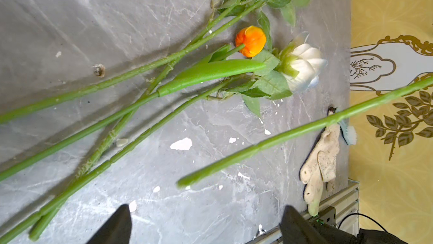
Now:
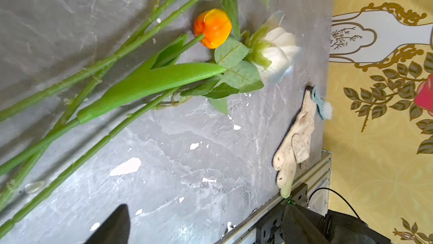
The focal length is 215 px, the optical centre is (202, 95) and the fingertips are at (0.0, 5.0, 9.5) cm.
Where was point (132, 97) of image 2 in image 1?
[196, 80]
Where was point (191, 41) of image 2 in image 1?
[234, 49]
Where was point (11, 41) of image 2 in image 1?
[121, 34]
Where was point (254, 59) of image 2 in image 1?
[283, 70]
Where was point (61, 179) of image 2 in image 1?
[139, 140]
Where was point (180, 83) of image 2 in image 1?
[231, 74]
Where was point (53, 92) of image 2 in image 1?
[143, 70]
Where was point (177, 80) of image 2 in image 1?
[229, 70]
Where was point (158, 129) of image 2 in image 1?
[205, 118]
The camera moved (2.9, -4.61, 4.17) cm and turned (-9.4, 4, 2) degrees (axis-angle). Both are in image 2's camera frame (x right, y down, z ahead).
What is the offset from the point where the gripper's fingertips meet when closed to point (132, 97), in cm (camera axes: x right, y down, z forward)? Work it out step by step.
Match in image 1: (196, 80)
Lens distortion: small
Corrected for the turn = (196, 80) rotated by (9.4, -4, -2) degrees = (179, 44)
Parallax in y = 44 - 97 = -53 px
Pixels from centre = 44 - 95 = -51 px
Depth = (focal length × move down - pixels from centre × move ahead) / parallax = (215 × (-4.61) - (-51) × 4.17) / (-53) = (-991.15 - (-212.67)) / (-53) = -778.48 / (-53) = 14.7 cm
Right of the camera = (x - centre x) × depth / focal length = (132 - 202) × 14.7 / 215 = -4.8 cm
Down from the camera = (y - centre y) × depth / focal length = (97 - 95) × 14.7 / 215 = 0.1 cm
Offset = (right, down, depth) - fingertips = (-4.8, 0.1, 14.7) - (0.0, 5.0, 9.5) = (-4.8, -4.9, 5.2) cm
Would closing now pinch that exact spot? no
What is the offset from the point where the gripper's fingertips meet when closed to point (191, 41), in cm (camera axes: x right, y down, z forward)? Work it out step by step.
Match in image 1: (234, 49)
Lens distortion: small
Corrected for the turn = (234, 49) rotated by (9.4, -4, -2) degrees = (218, 10)
Parallax in y = 10 - 41 = -31 px
Pixels from centre = 10 - 95 = -85 px
Depth = (focal length × move down - pixels from centre × move ahead) / parallax = (215 × (-4.61) - (-85) × 4.17) / (-31) = (-991.15 - (-354.45)) / (-31) = -636.7 / (-31) = 20.5 cm
Right of the camera ≈ -1.0 cm
Down from the camera ≈ -4.8 cm
Offset = (right, down, depth) - fingertips = (-1.0, -4.8, 20.5) - (0.0, 5.0, 9.5) = (-1.0, -9.8, 11.0) cm
Would closing now pinch that exact spot? no
